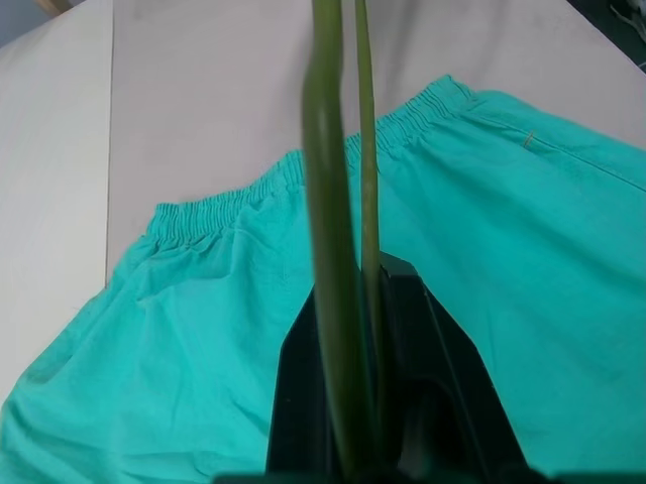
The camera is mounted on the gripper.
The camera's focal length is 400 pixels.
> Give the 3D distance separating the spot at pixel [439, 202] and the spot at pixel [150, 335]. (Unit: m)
0.186 m.
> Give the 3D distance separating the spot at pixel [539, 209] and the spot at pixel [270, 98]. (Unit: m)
0.226 m.
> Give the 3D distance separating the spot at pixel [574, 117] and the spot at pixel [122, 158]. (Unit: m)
0.357 m.
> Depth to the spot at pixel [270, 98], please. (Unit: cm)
32.9 cm.
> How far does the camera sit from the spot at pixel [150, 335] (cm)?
23.7 cm.
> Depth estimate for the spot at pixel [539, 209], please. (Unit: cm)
19.6 cm.
